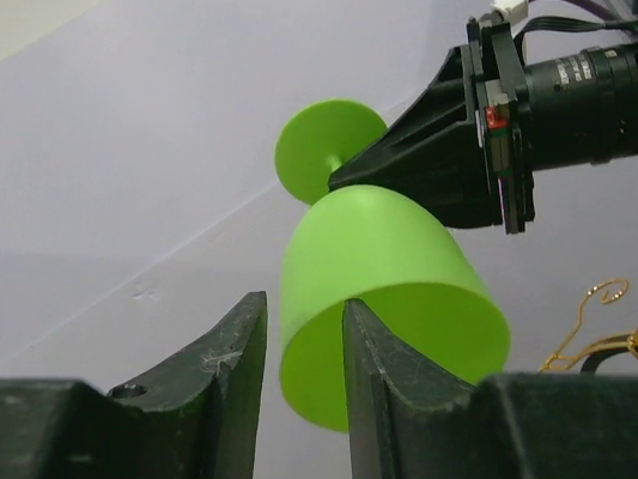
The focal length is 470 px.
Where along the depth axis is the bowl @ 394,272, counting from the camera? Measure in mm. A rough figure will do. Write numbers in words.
one hundred sixty millimetres
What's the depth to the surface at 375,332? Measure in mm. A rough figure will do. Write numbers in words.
one hundred eight millimetres
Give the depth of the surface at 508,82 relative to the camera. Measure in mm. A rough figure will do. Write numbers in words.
two hundred twenty-four millimetres
